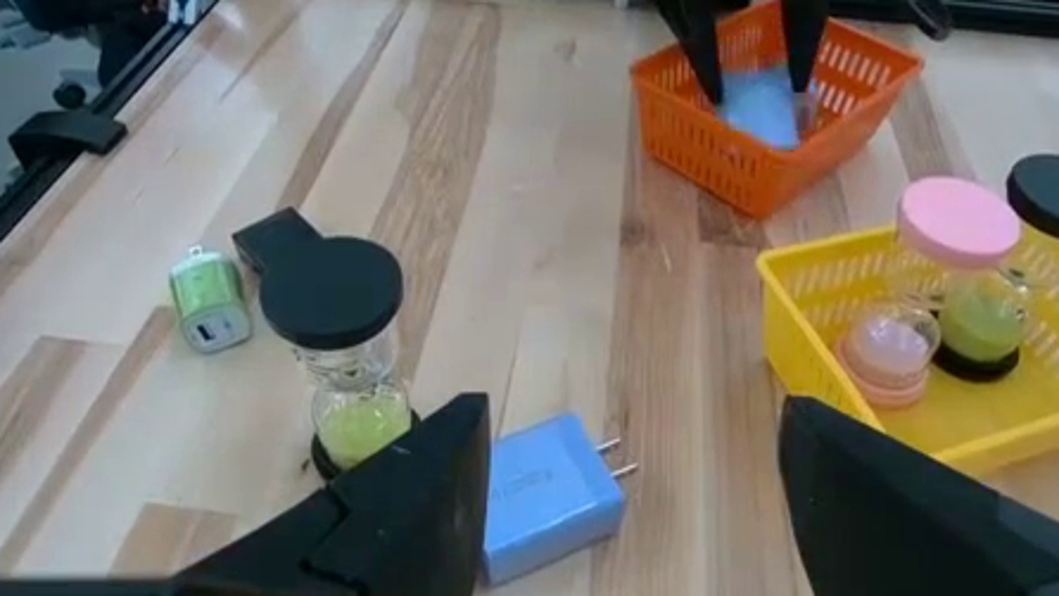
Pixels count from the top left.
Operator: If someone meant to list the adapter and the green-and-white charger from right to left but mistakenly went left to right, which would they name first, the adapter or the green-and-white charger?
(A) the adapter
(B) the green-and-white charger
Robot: (B) the green-and-white charger
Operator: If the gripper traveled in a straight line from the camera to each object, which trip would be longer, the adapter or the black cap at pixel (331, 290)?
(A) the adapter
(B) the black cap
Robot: (A) the adapter
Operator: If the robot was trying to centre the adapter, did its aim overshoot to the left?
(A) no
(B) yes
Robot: (B) yes
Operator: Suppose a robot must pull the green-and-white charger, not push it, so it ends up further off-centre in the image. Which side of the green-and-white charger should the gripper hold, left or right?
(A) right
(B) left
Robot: (B) left
